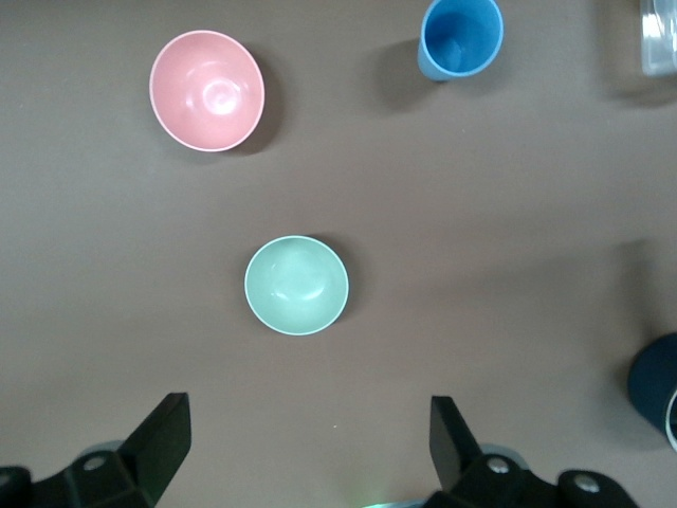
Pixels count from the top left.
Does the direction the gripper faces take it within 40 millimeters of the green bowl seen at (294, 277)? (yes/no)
No.
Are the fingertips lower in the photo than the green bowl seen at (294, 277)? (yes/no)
Yes.
